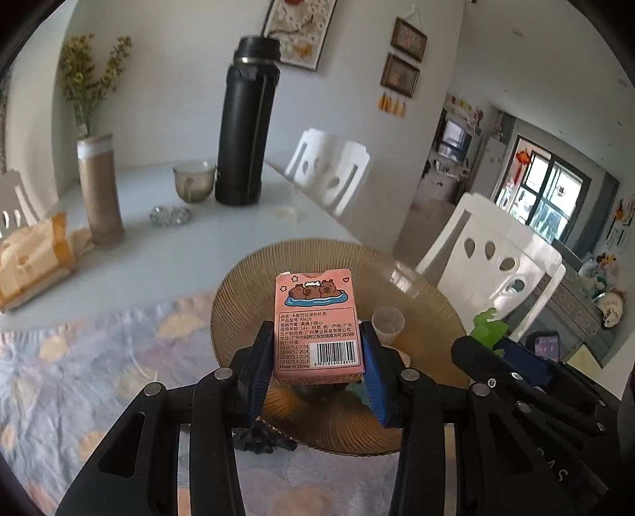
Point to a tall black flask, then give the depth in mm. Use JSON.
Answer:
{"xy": [246, 130], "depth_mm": 414}

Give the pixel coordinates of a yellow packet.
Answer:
(31, 266)

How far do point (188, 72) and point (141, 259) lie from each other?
70.6 centimetres

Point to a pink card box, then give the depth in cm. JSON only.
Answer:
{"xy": [313, 313], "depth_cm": 11.3}

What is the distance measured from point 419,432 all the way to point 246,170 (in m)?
0.513

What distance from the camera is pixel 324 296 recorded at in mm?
118

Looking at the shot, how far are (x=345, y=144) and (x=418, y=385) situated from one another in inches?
28.73

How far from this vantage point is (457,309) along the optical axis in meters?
0.590

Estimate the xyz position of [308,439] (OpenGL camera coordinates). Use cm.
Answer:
(-0.5, -12.7, -14.5)

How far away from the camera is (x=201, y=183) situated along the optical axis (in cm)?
46.9

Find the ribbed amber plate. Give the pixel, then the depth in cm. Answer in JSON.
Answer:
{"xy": [254, 285], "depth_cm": 26.7}

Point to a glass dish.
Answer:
(169, 215)

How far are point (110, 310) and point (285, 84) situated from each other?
0.947 m

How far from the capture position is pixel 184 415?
62mm

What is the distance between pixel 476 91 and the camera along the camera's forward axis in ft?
9.258

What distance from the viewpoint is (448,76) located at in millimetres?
1028

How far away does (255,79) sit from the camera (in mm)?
353

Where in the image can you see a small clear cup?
[388,320]

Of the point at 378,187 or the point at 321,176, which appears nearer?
the point at 321,176

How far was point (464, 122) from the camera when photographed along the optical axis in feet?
10.458

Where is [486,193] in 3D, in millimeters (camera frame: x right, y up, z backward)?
(3484, 1447, -3909)

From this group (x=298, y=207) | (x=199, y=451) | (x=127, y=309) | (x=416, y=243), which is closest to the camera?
(x=199, y=451)
